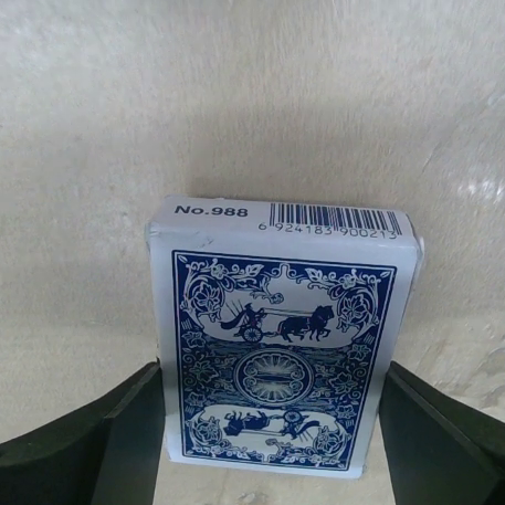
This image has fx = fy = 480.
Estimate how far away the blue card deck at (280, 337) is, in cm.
12.7
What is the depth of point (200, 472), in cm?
19.9
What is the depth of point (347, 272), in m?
0.115
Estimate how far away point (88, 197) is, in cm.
14.0
